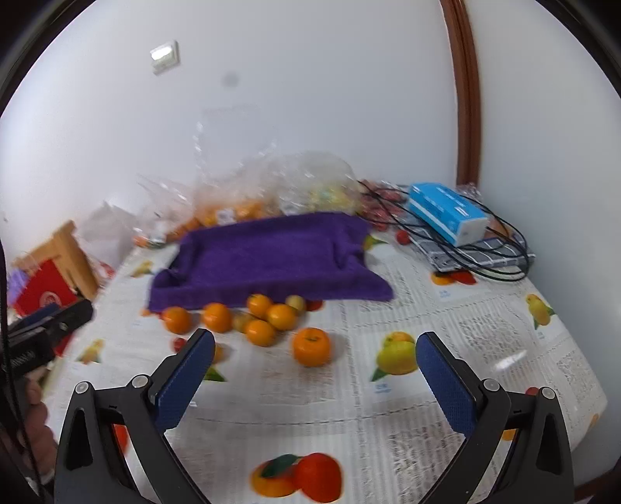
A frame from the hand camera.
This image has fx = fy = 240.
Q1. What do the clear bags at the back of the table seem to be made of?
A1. They seem to be made of thin, see-through plastic.

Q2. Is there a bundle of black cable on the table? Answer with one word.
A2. Yes

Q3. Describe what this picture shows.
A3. A gripper reaches over a table with a fruit-and-newsprint patterned cover, which holds several orange fruits, a purple cloth, plastic bags, a blue box and a coil of black cable.

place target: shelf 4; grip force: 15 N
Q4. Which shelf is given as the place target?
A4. The place target is shelf 4.

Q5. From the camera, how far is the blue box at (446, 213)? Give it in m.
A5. That's 0.364 meters.

